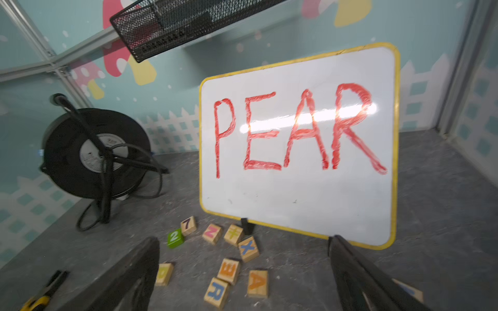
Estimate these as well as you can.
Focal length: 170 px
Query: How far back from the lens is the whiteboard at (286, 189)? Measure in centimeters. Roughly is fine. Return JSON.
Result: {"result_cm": 31}
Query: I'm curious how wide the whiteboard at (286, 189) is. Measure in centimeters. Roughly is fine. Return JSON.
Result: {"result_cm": 35}
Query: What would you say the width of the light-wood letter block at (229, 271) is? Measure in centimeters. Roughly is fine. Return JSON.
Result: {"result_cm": 3}
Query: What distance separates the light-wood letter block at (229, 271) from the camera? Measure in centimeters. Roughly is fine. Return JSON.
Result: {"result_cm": 29}
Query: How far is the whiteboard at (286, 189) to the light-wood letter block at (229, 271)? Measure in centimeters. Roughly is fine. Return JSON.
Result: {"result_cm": 16}
